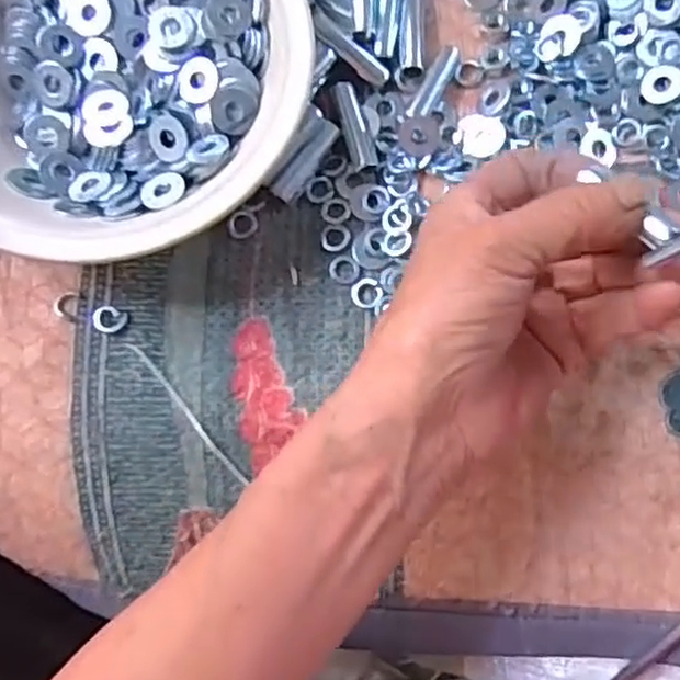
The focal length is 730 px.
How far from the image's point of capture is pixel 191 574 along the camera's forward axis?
0.254 metres

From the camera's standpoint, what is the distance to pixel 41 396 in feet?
1.069

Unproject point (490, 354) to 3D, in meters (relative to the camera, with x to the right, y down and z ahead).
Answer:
(0.049, 0.005, 0.234)

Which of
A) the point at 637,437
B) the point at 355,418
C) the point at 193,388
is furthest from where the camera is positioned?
the point at 193,388

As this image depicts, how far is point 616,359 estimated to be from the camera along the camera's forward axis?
0.993ft

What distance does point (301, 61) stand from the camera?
307 mm

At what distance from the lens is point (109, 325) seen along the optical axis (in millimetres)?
330

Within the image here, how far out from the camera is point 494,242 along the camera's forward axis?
0.232 meters

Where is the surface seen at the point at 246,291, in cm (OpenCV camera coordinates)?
(-4.1, -2.2, 33.2)

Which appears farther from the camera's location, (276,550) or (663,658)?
(663,658)

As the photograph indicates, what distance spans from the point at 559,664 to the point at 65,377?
258 mm

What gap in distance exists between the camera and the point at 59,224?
31.1 cm

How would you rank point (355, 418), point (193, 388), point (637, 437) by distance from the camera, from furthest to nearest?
point (193, 388), point (637, 437), point (355, 418)

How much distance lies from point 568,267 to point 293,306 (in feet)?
0.397

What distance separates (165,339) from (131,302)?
23 mm

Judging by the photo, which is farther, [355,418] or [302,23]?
[302,23]

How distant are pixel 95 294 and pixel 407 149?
154 millimetres

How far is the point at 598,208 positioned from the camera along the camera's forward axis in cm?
23.3

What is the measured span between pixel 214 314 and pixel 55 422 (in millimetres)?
81

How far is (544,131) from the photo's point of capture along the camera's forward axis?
328 millimetres

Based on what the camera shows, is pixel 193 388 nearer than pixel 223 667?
No

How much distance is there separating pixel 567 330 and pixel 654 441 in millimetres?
66

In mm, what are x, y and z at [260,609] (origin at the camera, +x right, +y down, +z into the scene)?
(-25, 88, 239)
